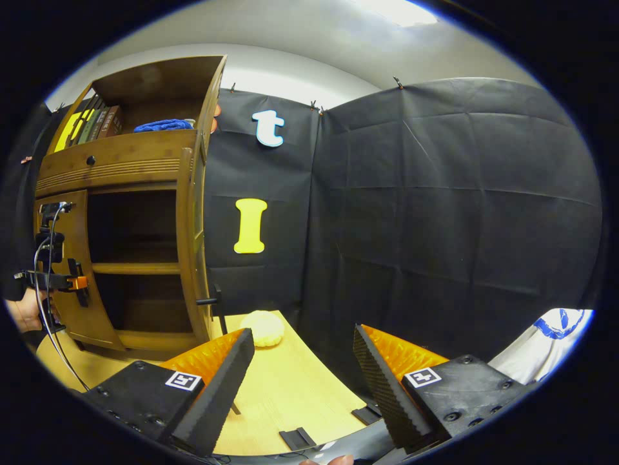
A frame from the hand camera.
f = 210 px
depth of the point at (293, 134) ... 112 centimetres.
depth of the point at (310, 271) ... 118 centimetres.
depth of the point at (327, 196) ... 109 centimetres.
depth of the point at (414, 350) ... 9 centimetres.
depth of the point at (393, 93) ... 71 centimetres.
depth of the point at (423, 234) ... 66 centimetres.
